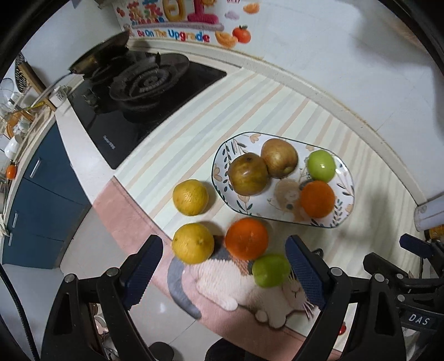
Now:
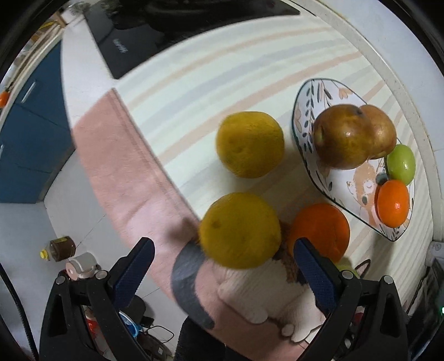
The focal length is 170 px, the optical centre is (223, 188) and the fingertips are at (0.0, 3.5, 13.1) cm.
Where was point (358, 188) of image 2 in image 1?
[280, 200]
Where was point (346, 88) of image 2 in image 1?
[255, 133]
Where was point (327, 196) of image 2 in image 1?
[244, 213]
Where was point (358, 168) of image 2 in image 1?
[275, 187]
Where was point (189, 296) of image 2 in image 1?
[180, 294]
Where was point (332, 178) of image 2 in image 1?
[253, 200]
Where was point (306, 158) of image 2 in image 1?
[225, 196]
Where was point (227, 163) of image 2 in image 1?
[180, 210]
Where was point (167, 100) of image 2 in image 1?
[147, 181]
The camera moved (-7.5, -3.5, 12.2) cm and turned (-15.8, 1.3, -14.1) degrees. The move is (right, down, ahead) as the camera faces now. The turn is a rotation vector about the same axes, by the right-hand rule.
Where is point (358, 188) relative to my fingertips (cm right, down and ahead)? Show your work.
Same point in image 1: (280, 200)
Lens distortion: too large to triangulate
Depth by eye ~ 16.4 cm
Right of the camera ~ 16.9 cm
Down from the camera ~ 0.0 cm
From the fingertips = (right, down, depth) - fingertips = (16.9, 0.0, 16.4) - (0.0, 3.5, 13.1) = (16.9, -3.5, 3.3) cm
Is that point where the fingertips would close? no
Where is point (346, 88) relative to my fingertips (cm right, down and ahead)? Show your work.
Same point in image 1: (255, 133)
Lens distortion: too large to triangulate
Depth by eye ~ 15.1 cm
Right of the camera ~ 16.3 cm
Down from the camera ~ -13.2 cm
From the fingertips = (right, down, depth) - fingertips = (16.3, -13.2, 15.1) - (0.0, 3.5, 13.1) = (16.3, -16.7, 2.0) cm
Is that point where the fingertips would close? no
